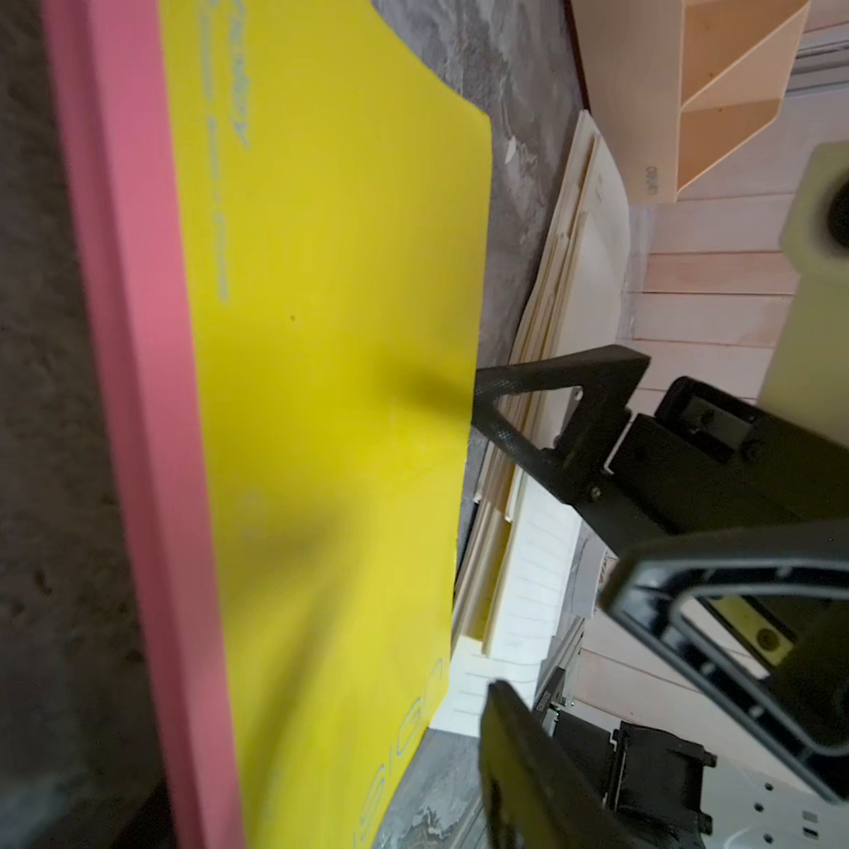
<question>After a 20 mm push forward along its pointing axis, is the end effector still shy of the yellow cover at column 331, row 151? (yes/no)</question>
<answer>yes</answer>
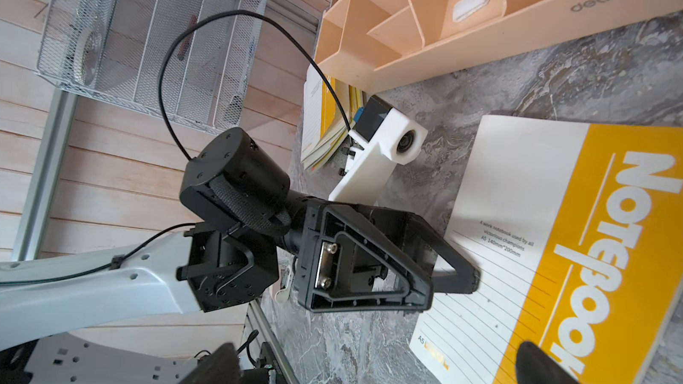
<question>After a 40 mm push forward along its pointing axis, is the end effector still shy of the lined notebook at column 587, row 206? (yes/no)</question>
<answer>yes</answer>
